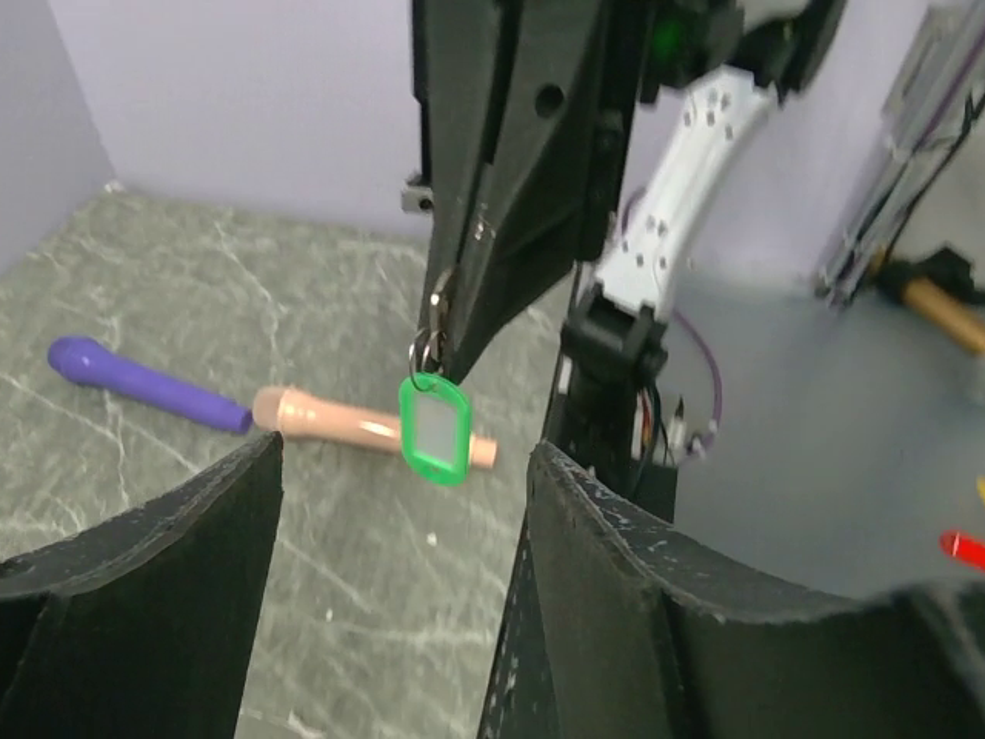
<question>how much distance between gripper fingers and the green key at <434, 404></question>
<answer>3.8 centimeters</answer>
